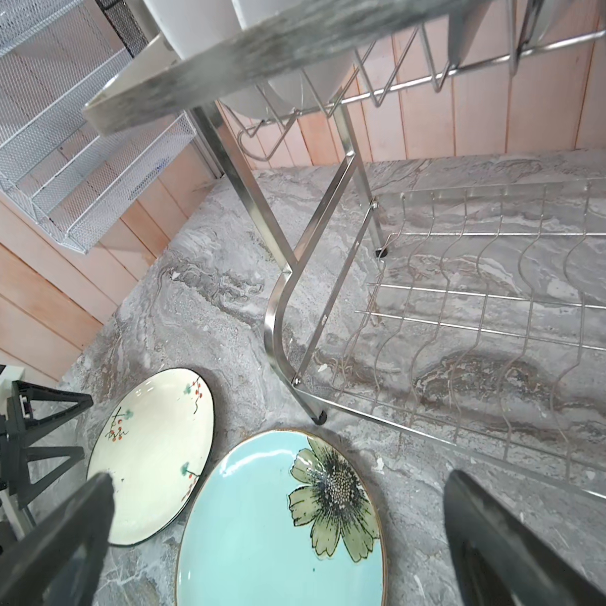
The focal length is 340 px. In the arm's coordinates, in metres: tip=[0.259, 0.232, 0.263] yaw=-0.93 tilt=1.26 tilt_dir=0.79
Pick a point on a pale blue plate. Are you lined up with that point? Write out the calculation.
Pale blue plate: pixel (276, 523)
Where the gripper would land, going straight down: (422, 589)
Offset right in the image ≈ -0.122 m
Offset up in the image ≈ 0.049 m
Image right, in the arm's axes = (cos(yaw), sin(yaw)) = (cos(-0.93), sin(-0.93)) = (0.598, -0.802)
Image up, in the arm's axes = (-sin(yaw), cos(yaw)) = (0.802, 0.598)
Move = offset right × image right + offset up × image up = -0.122 × (0.598, -0.802) + 0.049 × (0.802, 0.598) = (-0.034, 0.127) m
New position = tip + move = (0.259, 0.232) + (-0.034, 0.127) = (0.225, 0.359) m
Length of the move = √((-0.034)² + 0.127²) = 0.131 m
Lined up (within 0.02 m)? 0.131 ≥ 0.02, so no
